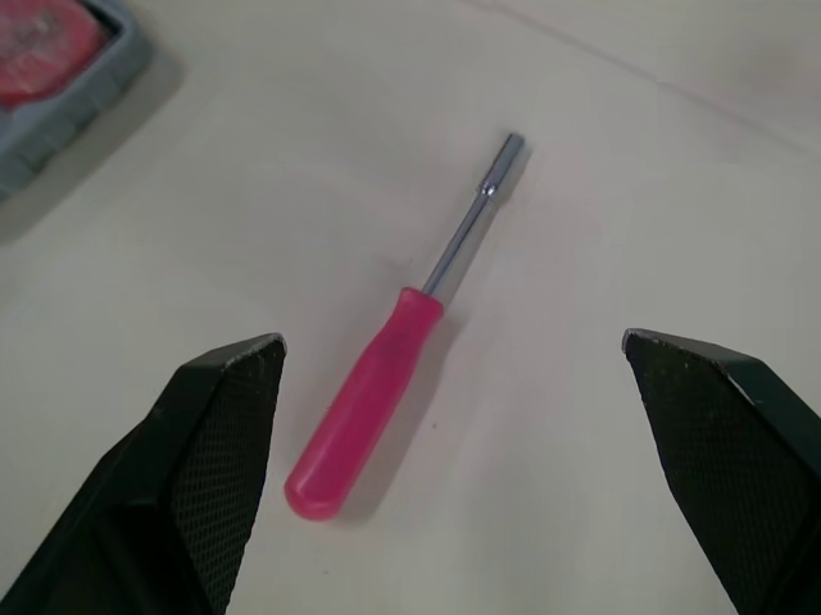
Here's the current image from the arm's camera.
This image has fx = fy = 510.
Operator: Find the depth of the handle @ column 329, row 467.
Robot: 15.9 cm
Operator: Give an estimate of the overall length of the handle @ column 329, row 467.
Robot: 8.6 cm
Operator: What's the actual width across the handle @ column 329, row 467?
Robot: 1.9 cm
